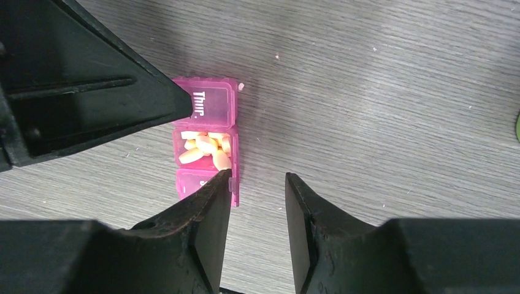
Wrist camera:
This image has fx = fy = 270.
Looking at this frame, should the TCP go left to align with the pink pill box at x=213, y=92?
yes
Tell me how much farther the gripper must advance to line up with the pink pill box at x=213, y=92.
about 3.7 centimeters
